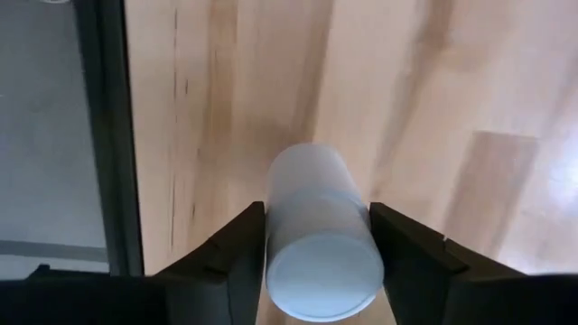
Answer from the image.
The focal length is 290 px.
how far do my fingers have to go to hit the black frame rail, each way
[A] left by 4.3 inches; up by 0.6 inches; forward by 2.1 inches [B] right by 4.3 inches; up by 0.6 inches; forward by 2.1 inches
A
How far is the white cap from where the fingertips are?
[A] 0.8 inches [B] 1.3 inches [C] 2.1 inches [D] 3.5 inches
B
